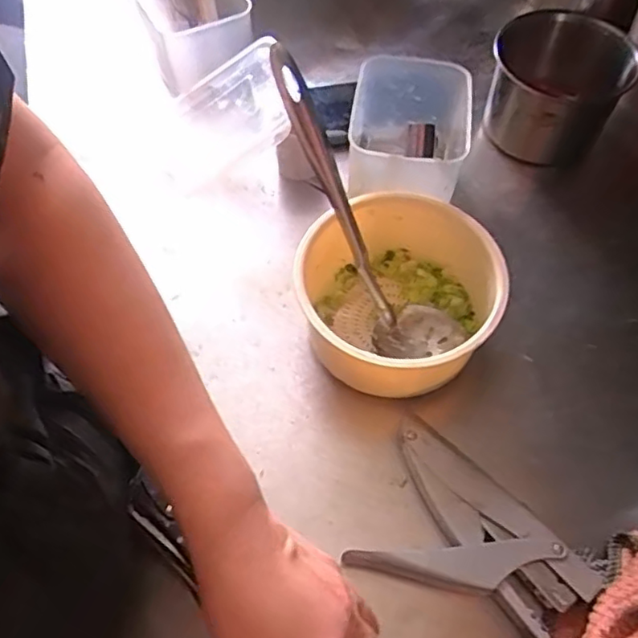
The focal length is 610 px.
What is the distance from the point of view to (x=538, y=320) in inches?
18.63

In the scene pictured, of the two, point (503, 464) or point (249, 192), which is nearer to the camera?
point (503, 464)

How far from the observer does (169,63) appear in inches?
22.42

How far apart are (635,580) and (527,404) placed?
131mm

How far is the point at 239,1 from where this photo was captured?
0.568 metres

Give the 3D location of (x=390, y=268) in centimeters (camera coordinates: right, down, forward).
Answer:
(5.9, -4.1, 50.1)

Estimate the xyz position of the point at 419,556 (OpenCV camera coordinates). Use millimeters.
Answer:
(61, 145, 370)

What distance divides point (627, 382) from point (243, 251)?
31.9 centimetres

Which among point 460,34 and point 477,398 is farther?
point 460,34

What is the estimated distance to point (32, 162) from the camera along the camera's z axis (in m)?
0.280

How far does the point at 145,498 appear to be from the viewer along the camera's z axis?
14.64 inches

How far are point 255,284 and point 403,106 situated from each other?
211 mm

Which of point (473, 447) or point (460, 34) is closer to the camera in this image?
point (473, 447)

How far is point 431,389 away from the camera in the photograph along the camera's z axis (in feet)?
1.409

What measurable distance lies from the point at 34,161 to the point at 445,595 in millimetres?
335

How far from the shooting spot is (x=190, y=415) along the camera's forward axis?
0.966 feet

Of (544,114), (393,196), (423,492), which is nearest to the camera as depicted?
(423,492)

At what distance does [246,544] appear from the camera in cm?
29.2

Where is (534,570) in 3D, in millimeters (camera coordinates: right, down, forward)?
(130, 152, 366)

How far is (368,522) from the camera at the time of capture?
0.402 m

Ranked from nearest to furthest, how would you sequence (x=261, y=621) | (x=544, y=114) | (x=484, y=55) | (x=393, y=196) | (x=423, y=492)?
(x=261, y=621) < (x=423, y=492) < (x=393, y=196) < (x=544, y=114) < (x=484, y=55)

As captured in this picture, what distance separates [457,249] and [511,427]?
0.136m

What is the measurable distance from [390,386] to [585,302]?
0.576 feet
